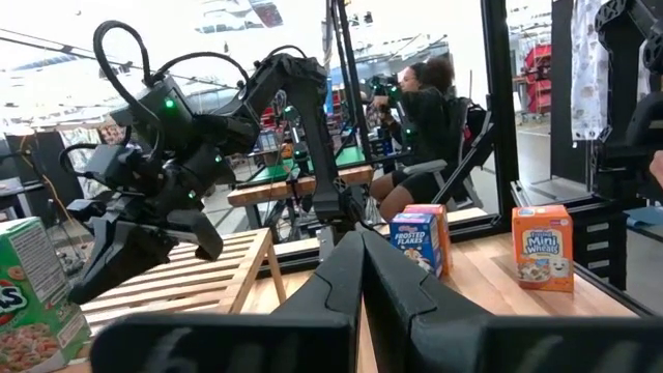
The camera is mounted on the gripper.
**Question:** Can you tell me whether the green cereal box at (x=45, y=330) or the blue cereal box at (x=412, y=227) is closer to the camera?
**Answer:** The green cereal box is closer to the camera.

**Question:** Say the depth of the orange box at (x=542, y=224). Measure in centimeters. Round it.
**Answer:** Maybe 50 centimetres.

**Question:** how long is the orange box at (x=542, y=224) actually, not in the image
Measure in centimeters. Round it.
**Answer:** I'd say 13 centimetres.

